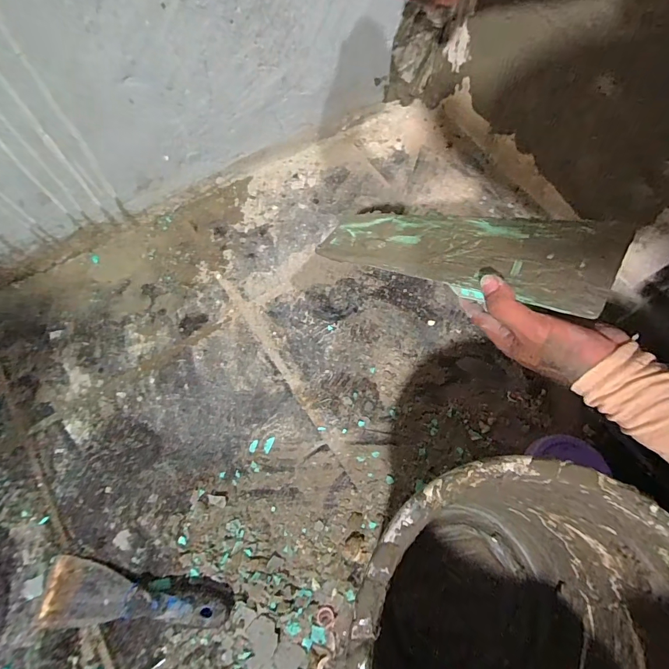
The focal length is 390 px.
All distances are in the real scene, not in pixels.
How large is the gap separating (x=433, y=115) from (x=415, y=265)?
1.490 feet

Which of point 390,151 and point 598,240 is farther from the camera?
point 390,151

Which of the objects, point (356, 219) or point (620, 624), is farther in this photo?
point (356, 219)

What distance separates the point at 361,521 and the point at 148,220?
0.516 m

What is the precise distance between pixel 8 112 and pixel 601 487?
2.022ft

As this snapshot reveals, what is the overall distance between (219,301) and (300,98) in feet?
1.044

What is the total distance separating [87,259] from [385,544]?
21.94 inches

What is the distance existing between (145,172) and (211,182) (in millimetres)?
102

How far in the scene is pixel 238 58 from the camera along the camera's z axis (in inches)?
18.71

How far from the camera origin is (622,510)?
0.269 meters

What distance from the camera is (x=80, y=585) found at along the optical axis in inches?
16.17

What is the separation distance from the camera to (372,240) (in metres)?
0.436

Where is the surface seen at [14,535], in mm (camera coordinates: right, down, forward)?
(-353, 222, 433)

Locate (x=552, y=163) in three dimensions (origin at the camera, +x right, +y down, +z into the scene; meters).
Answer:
(0.314, -0.247, 0.567)

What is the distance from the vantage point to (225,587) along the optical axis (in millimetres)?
409

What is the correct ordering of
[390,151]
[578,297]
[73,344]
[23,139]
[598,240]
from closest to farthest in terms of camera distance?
[578,297] < [598,240] < [23,139] < [73,344] < [390,151]

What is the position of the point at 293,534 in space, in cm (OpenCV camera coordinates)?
(-4.5, 22.3, 43.8)

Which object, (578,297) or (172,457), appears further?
(172,457)

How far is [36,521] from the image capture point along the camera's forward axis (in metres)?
0.439

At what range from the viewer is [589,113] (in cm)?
49.2

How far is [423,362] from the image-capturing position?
522 millimetres

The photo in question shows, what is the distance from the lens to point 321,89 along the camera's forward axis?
0.581 metres

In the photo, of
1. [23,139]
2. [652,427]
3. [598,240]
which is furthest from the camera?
[23,139]
